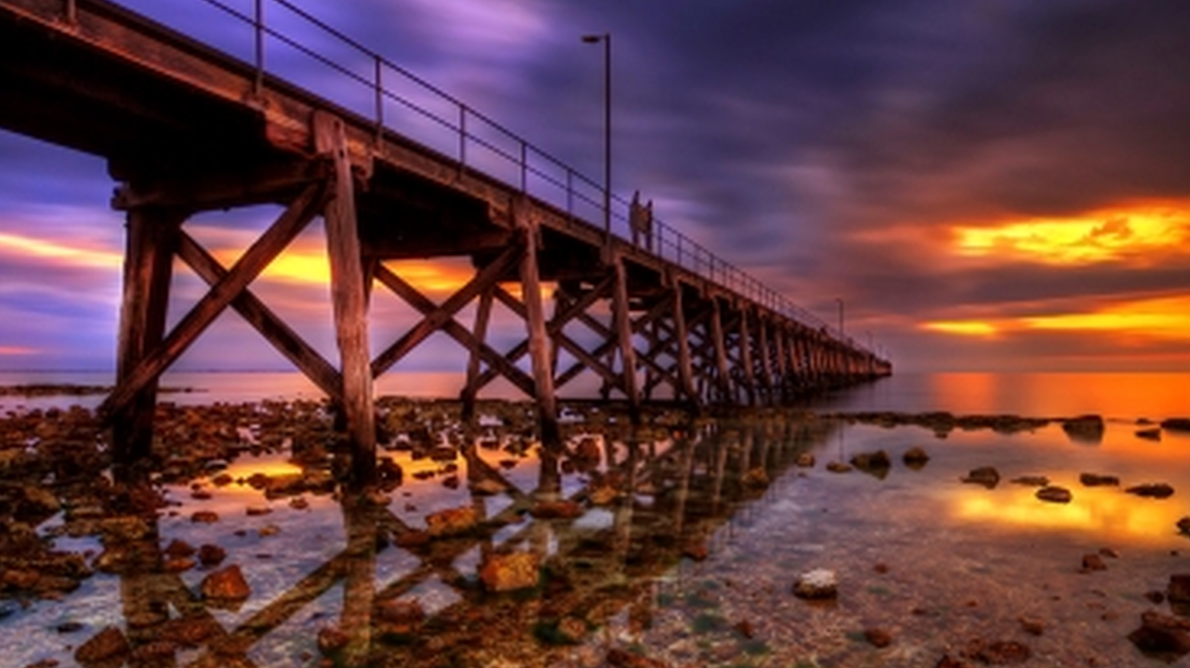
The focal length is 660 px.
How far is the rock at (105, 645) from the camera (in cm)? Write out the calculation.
Edges: (74, 656), (127, 638)
Physical size: about 30.2 cm
Size in pixels = sqrt((127 - 74)^2 + (656 - 638)^2) = 56 px
Distance from the camera = focal length * physical size / size in pixels = 660 * 30.2 / 56 = 355.9 cm
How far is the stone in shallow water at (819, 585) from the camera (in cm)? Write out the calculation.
Edges: (794, 583), (839, 583)
Physical size: about 32.5 cm
Size in pixels = 839 - 794 = 45 px
Distance from the camera = focal length * physical size / size in pixels = 660 * 32.5 / 45 = 476.7 cm
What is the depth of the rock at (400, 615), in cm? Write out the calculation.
Edges: (375, 615), (426, 615)
Physical size: about 32.4 cm
Size in pixels = 426 - 375 = 51 px
Distance from the camera = focal length * physical size / size in pixels = 660 * 32.4 / 51 = 419.3 cm
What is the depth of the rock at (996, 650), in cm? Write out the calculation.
Edges: (963, 652), (1031, 651)
Physical size: about 39.0 cm
Size in pixels = sqrt((1031 - 963)^2 + (652 - 651)^2) = 68 px
Distance from the camera = focal length * physical size / size in pixels = 660 * 39.0 / 68 = 378.5 cm
